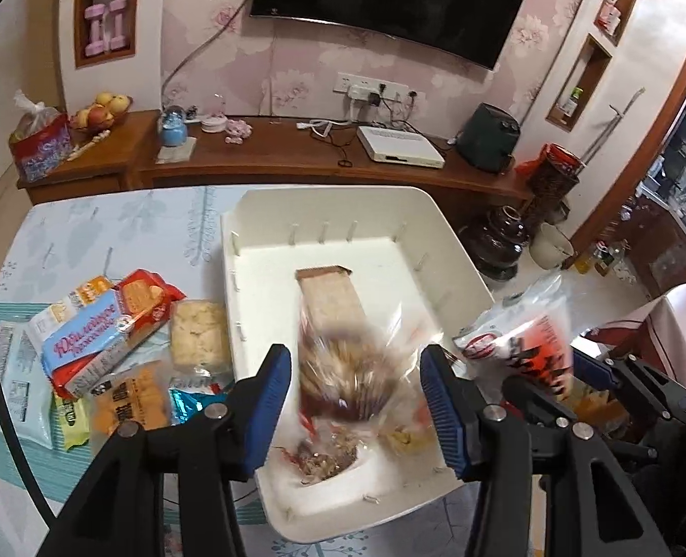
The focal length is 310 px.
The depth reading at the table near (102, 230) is 12.9 in.
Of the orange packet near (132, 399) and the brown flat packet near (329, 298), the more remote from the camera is the brown flat packet.
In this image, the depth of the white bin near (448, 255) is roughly 13.2 in.
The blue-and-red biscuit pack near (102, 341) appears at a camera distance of 8.2 in.
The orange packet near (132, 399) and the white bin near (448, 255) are 13.5 in apart.
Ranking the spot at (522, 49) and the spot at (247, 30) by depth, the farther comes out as the spot at (522, 49).
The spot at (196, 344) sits 9.9 in from the camera.
